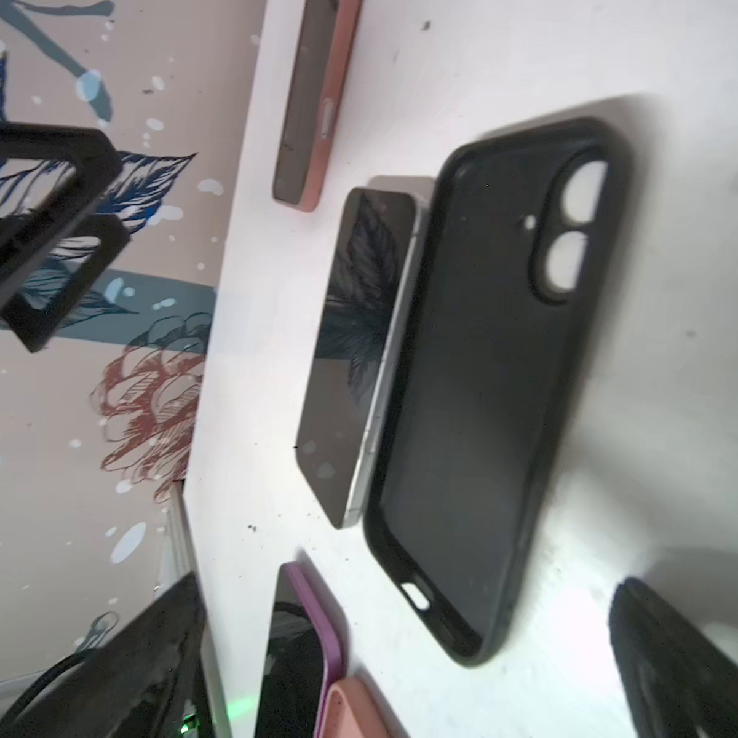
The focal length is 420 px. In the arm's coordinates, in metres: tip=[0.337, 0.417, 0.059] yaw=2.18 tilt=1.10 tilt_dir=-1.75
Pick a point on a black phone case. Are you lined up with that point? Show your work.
Black phone case: at (510, 336)
Spot straight below the gripper: (525, 570)
Offset right in the picture ~ 0.002 m
Offset up in the picture ~ 0.063 m
Picture right, in the arm's axes = (cos(yaw), sin(yaw)) = (cos(2.18), sin(2.18)) = (-0.572, 0.820)
Picture up, in the arm's axes = (-sin(yaw), cos(yaw)) = (-0.820, -0.572)
Move = offset right * picture right + offset up * picture up = 0.002 * (-0.572, 0.820) + 0.063 * (-0.820, -0.572) = (-0.053, -0.034) m
New position = tip + move = (0.337, 0.417) + (-0.053, -0.034) = (0.284, 0.383) m
Length of the move = sqrt((-0.053)**2 + (-0.034)**2) = 0.063 m
Lined up (within 0.02 m)? 0.063 >= 0.02, so no
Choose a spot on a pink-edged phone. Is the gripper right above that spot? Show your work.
Pink-edged phone: at (293, 173)
Spot straight below the gripper: (525, 570)
Offset right in the picture ~ -0.159 m
Offset up in the picture ~ 0.204 m
Picture right, in the arm's axes = (cos(yaw), sin(yaw)) = (cos(2.18), sin(2.18)) = (-0.572, 0.820)
Picture up, in the arm's axes = (-sin(yaw), cos(yaw)) = (-0.820, -0.572)
Move = offset right * picture right + offset up * picture up = -0.159 * (-0.572, 0.820) + 0.204 * (-0.820, -0.572) = (-0.076, -0.247) m
New position = tip + move = (0.337, 0.417) + (-0.076, -0.247) = (0.261, 0.170) m
Length of the move = sqrt((-0.076)**2 + (-0.247)**2) = 0.258 m
Lined up (within 0.02 m)? 0.258 >= 0.02, so no
